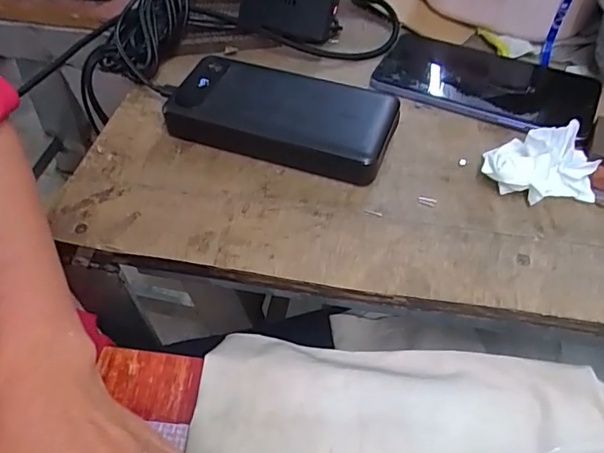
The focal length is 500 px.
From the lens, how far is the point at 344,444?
0.849 ft

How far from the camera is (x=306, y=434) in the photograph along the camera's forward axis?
263mm

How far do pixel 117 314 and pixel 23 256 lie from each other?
0.13m

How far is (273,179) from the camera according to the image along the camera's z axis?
338 mm

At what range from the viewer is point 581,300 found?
276 millimetres

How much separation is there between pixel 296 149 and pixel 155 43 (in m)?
0.16

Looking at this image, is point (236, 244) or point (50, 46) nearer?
point (236, 244)

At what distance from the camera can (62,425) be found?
0.659 ft

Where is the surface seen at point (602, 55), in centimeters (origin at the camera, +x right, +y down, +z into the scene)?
(22.8, -13.0, 38.0)

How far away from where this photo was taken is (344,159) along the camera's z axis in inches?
12.57

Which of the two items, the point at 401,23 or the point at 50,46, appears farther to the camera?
the point at 50,46

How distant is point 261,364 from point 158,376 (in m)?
0.06

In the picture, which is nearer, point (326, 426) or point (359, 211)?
point (326, 426)

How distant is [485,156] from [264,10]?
0.21 meters

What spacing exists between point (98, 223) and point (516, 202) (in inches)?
10.51

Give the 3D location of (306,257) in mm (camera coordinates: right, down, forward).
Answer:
(3, 18, 298)

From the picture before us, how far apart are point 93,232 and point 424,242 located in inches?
8.06

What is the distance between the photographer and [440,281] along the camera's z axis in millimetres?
287

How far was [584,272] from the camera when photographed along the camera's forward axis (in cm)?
28.9

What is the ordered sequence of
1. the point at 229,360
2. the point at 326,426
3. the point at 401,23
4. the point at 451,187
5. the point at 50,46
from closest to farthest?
1. the point at 326,426
2. the point at 229,360
3. the point at 451,187
4. the point at 401,23
5. the point at 50,46

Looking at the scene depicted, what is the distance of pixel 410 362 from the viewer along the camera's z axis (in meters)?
0.30

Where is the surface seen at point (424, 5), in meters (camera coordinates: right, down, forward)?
(0.113, -0.204, 0.464)

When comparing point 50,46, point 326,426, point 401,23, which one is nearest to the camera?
point 326,426
